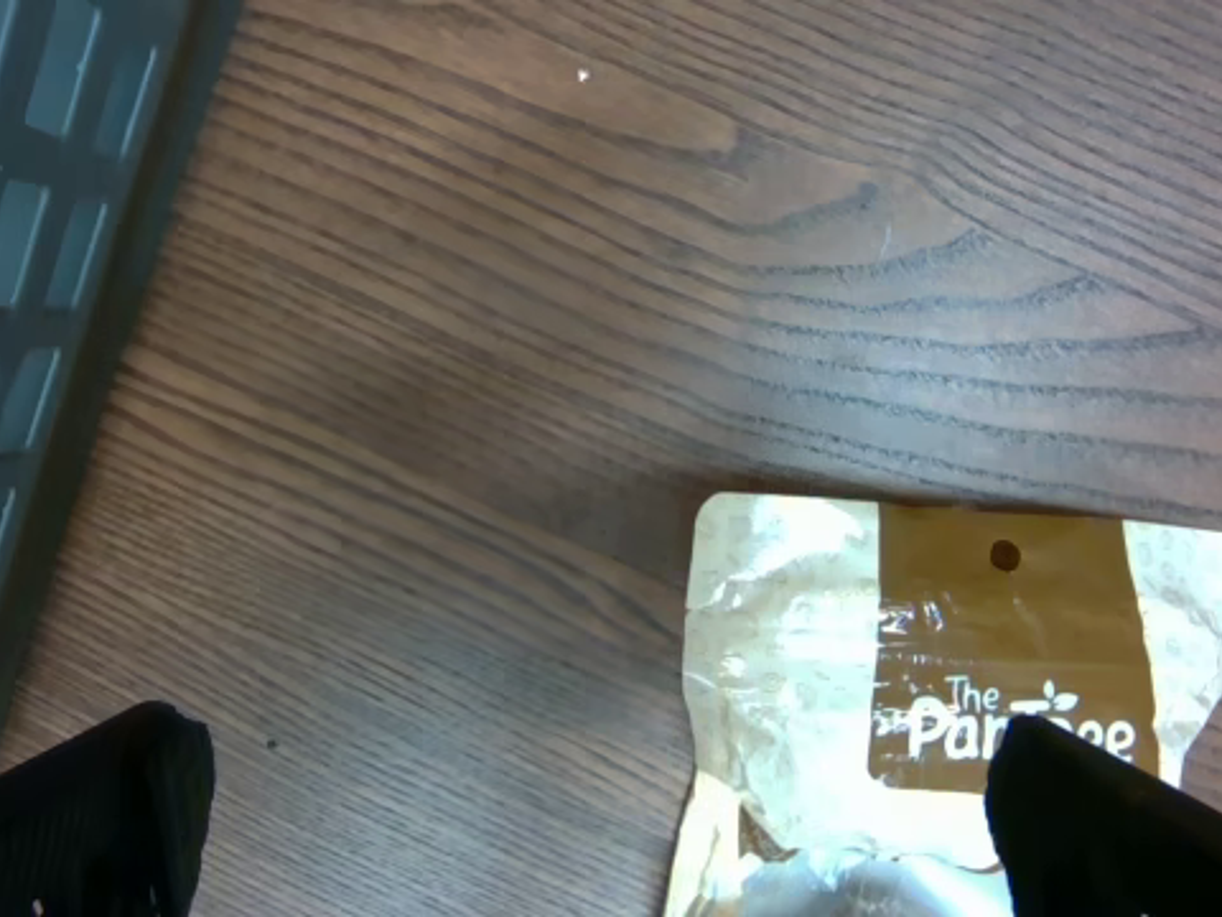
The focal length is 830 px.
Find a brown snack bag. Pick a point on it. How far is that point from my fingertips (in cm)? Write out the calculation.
Where the fingertips would meet: pixel (579, 753), depth ≈ 9.5 cm
Brown snack bag: pixel (899, 625), depth ≈ 19.0 cm
Forward = object depth - fingertip depth = 19.0 - 9.5 = 9.5 cm
Right of the fingertips ≈ 7.3 cm
Down from the fingertips ≈ 0.4 cm
Total distance = √(forward² + right² + down²) = √(9.5² + 7.3² + 0.4²) = 12.0 cm
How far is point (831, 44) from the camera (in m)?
0.216
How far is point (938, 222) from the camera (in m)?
0.219
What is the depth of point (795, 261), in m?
0.223
